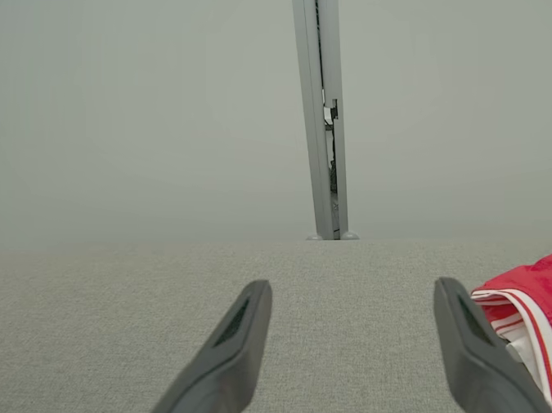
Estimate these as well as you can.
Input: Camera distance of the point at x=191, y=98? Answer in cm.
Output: I'd estimate 78.7 centimetres.
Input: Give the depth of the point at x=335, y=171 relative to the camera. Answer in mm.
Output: The camera is 789 millimetres from the point at x=335, y=171.
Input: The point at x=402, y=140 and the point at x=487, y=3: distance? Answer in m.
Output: Around 0.251 metres.
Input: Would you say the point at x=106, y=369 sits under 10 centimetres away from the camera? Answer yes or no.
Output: no
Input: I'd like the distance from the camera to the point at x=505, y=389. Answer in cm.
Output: The camera is 6.4 centimetres from the point at x=505, y=389.
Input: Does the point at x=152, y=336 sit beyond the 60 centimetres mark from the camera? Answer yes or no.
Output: no
